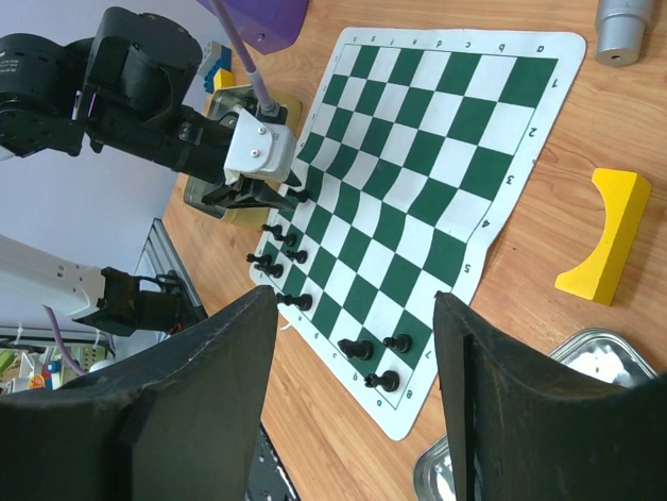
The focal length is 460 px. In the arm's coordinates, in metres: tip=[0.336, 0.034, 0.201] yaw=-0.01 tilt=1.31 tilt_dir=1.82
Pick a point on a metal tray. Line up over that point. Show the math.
Metal tray: pixel (596, 352)
Spot straight below the gripper: (572, 342)
Gap right in the picture ≈ 0.011 m
Gap up in the picture ≈ -0.006 m
Picture right, in the arm's axes = (cos(yaw), sin(yaw)) = (cos(-0.01), sin(-0.01)) = (1.000, -0.010)
Picture up, in the arm's axes = (-sin(yaw), cos(yaw)) = (0.010, 1.000)
Move = gap right * picture right + gap up * picture up = 0.011 * (1.000, -0.010) + (-0.006) * (0.010, 1.000) = (0.011, -0.006) m
Goal = tip + move = (0.336, 0.034) + (0.011, -0.006) = (0.347, 0.028) m
Length of the move = sqrt(0.011^2 + (-0.006)^2) = 0.013 m
Lined up to begin with (within 0.02 m)? 0.013 < 0.02, so yes
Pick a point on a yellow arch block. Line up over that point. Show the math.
Yellow arch block: pixel (589, 282)
Spot straight below the gripper: (572, 342)
Gap right in the picture ≈ 0.021 m
Gap up in the picture ≈ 0.030 m
Picture right, in the arm's axes = (cos(yaw), sin(yaw)) = (cos(-0.01), sin(-0.01)) = (1.000, -0.010)
Picture up, in the arm's axes = (-sin(yaw), cos(yaw)) = (0.010, 1.000)
Move = gap right * picture right + gap up * picture up = 0.021 * (1.000, -0.010) + 0.030 * (0.010, 1.000) = (0.021, 0.030) m
Goal = tip + move = (0.336, 0.034) + (0.021, 0.030) = (0.357, 0.064) m
Length of the move = sqrt(0.021^2 + 0.030^2) = 0.037 m
Lined up to begin with (within 0.02 m)? 0.037 >= 0.02, so no
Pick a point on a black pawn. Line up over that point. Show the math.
Black pawn: pixel (390, 381)
Spot straight below the gripper: (572, 342)
Gap right in the picture ≈ -0.155 m
Gap up in the picture ≈ -0.017 m
Picture right, in the arm's axes = (cos(yaw), sin(yaw)) = (cos(-0.01), sin(-0.01)) = (1.000, -0.010)
Picture up, in the arm's axes = (-sin(yaw), cos(yaw)) = (0.010, 1.000)
Move = gap right * picture right + gap up * picture up = -0.155 * (1.000, -0.010) + (-0.017) * (0.010, 1.000) = (-0.155, -0.015) m
Goal = tip + move = (0.336, 0.034) + (-0.155, -0.015) = (0.181, 0.019) m
Length of the move = sqrt((-0.155)^2 + (-0.015)^2) = 0.156 m
Lined up to begin with (within 0.02 m)? 0.156 >= 0.02, so no
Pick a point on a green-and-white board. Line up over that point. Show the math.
Green-and-white board: pixel (440, 101)
Spot straight below the gripper: (572, 342)
Gap right in the picture ≈ -0.090 m
Gap up in the picture ≈ 0.220 m
Picture right, in the arm's axes = (cos(yaw), sin(yaw)) = (cos(-0.01), sin(-0.01)) = (1.000, -0.010)
Picture up, in the arm's axes = (-sin(yaw), cos(yaw)) = (0.010, 1.000)
Move = gap right * picture right + gap up * picture up = -0.090 * (1.000, -0.010) + 0.220 * (0.010, 1.000) = (-0.088, 0.221) m
Goal = tip + move = (0.336, 0.034) + (-0.088, 0.221) = (0.248, 0.255) m
Length of the move = sqrt((-0.088)^2 + 0.221^2) = 0.238 m
Lined up to begin with (within 0.02 m)? 0.238 >= 0.02, so no
